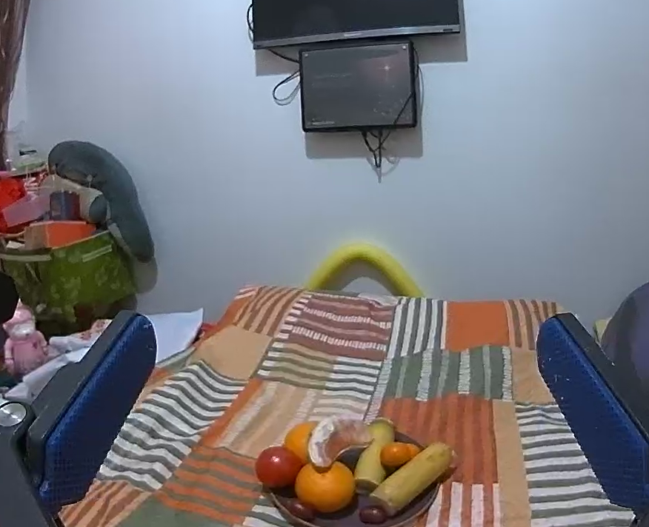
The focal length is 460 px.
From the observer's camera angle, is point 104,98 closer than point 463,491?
No

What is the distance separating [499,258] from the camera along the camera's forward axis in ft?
5.070

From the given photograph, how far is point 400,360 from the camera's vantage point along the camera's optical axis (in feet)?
2.510

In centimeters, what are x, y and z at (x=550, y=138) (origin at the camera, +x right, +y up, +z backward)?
(76.7, 40.6, -138.1)

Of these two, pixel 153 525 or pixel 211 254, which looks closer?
pixel 153 525

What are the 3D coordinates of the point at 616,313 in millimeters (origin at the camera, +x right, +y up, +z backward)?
(1054, -222, -1433)

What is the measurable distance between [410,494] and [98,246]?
1.638m

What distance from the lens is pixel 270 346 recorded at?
32.09 inches

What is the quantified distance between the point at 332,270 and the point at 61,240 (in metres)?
1.040

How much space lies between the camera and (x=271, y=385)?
2.383 ft

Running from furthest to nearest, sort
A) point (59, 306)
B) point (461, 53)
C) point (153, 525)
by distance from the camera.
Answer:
point (59, 306), point (461, 53), point (153, 525)

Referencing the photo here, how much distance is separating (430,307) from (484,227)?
0.752 m

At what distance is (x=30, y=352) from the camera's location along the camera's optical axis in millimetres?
1017

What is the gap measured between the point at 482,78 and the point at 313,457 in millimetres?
1349

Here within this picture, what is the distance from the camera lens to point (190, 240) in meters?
1.833

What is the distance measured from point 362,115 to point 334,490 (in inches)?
49.08

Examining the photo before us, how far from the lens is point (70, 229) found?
1595 mm

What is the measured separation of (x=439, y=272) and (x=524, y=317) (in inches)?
32.46

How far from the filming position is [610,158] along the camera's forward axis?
4.402ft

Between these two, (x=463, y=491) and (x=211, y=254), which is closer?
(x=463, y=491)

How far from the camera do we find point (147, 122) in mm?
1742

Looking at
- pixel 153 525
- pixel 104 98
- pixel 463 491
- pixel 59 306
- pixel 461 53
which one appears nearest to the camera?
pixel 153 525

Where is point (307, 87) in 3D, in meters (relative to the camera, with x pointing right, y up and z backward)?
(-0.062, 0.590, -1.469)
